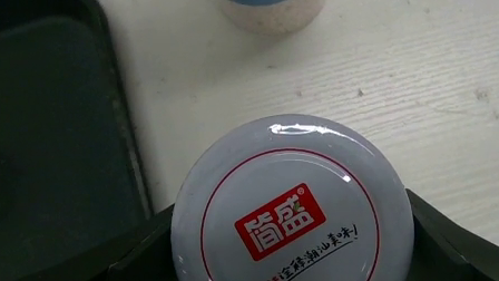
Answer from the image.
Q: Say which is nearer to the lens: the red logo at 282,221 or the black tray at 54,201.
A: It looks like the red logo is nearer.
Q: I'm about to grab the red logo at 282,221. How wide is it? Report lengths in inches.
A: Just about 0.4 in.
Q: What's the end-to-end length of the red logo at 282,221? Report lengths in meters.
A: It's about 0.020 m long.
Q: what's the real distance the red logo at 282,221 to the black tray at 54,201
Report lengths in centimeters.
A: approx 17.4 cm
